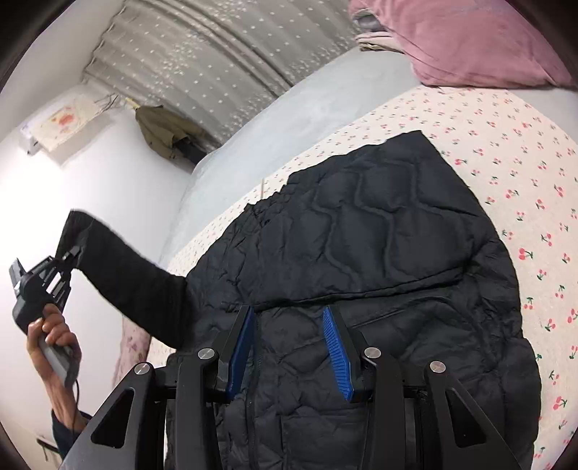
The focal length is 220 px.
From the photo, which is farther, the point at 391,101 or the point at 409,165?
the point at 391,101

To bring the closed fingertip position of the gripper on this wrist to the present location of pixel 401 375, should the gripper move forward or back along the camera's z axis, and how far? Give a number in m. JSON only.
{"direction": "back", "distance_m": 0.073}

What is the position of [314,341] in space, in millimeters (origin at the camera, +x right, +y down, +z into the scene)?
(30, 111, 252)

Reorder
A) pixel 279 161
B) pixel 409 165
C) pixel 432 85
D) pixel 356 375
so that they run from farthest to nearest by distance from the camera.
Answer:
pixel 279 161 → pixel 432 85 → pixel 409 165 → pixel 356 375

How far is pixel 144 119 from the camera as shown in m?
2.065

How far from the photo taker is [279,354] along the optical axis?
276 mm

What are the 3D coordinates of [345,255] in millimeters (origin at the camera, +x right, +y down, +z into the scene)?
(68, 6, 262)

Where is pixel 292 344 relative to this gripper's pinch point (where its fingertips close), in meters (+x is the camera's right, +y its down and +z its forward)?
(0.002, 0.087, 0.143)

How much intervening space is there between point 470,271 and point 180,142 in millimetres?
3195

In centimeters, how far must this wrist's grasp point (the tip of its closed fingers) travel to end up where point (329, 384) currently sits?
14.1

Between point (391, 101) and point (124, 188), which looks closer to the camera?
point (391, 101)

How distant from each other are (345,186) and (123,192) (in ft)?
7.629

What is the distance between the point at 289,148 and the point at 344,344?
2.238 feet

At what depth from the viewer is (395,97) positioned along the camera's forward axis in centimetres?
42.5

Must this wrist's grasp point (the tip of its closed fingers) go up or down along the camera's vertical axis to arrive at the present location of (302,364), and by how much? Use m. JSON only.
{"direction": "down", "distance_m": 0.104}

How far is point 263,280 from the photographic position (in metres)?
0.348

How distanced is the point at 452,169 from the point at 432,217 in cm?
8.4

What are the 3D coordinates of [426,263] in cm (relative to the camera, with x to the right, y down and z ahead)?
(13.8, 1.3, 19.3)

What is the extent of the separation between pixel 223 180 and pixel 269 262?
747 millimetres

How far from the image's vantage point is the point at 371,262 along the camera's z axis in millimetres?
236

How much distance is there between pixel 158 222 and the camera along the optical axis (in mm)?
1980

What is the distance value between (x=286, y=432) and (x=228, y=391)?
22.4cm

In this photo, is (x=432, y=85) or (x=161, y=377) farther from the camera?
(x=432, y=85)

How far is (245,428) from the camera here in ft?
0.774

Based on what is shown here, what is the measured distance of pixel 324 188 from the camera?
347mm

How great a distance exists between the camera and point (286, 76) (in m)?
2.099

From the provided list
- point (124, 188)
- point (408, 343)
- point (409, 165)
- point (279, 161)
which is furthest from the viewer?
point (124, 188)
